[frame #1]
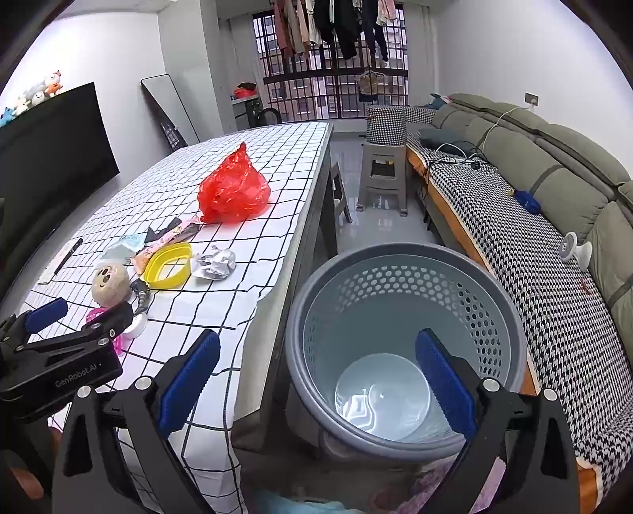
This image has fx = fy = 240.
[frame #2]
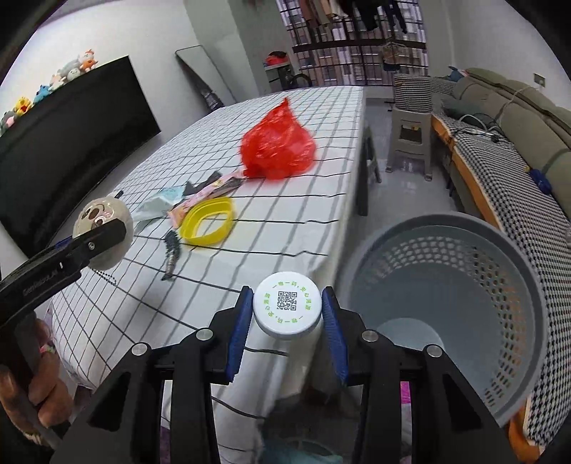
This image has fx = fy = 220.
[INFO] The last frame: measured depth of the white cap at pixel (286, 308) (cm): 11
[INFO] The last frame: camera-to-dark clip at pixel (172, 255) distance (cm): 24
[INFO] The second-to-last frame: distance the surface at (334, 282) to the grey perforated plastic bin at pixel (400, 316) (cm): 15
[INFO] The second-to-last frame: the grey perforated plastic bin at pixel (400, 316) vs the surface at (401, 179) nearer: grey perforated plastic bin at pixel (400, 316)
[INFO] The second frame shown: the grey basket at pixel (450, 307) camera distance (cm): 28
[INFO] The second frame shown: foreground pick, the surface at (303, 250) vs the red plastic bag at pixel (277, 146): surface at (303, 250)
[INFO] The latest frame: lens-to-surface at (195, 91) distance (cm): 179
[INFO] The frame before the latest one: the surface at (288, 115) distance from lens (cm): 338
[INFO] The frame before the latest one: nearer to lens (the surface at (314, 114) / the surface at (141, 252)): surface at (141, 252)
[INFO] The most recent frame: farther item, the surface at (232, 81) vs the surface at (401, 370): surface at (232, 81)
